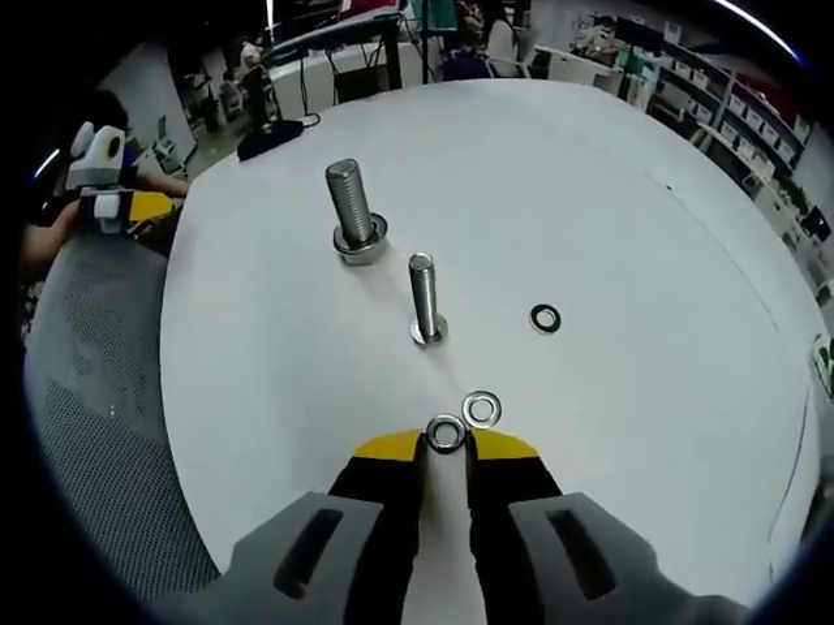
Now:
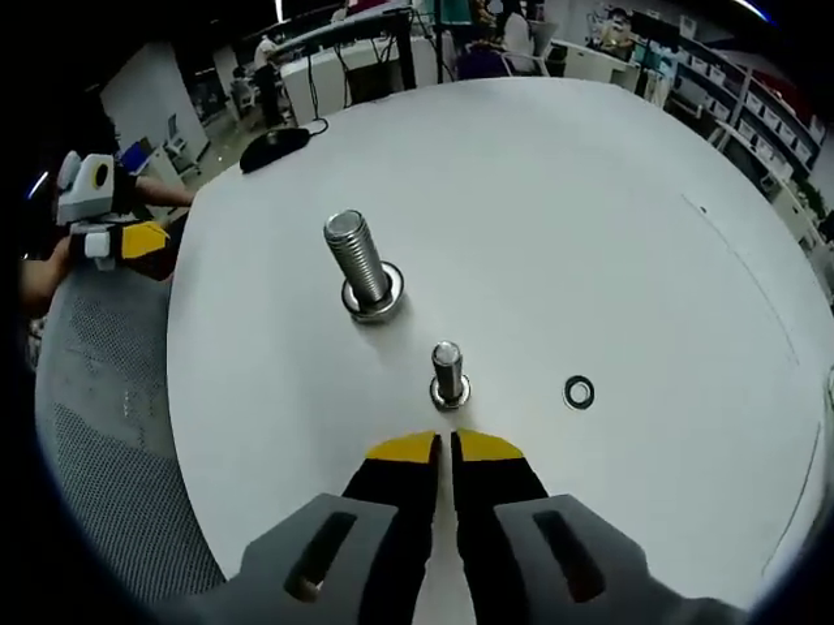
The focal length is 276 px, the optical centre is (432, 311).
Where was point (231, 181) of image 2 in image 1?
[228, 168]
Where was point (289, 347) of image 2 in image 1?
[282, 289]
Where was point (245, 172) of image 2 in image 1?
[242, 159]
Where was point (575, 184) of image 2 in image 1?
[541, 162]
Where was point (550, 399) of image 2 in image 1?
[519, 322]
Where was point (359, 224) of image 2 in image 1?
[353, 168]
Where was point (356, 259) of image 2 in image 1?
[348, 197]
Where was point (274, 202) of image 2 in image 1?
[270, 181]
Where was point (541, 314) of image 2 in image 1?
[507, 256]
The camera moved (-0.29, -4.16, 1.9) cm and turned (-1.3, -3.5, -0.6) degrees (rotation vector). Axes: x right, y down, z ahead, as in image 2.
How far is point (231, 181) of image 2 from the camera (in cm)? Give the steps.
Match in image 1: (228, 168)
Lens distortion: too large to triangulate
Estimated depth ≈ 28.9 cm
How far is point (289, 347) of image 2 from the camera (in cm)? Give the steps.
Match in image 1: (282, 289)
Lens distortion: too large to triangulate
Estimated depth ≈ 15.3 cm
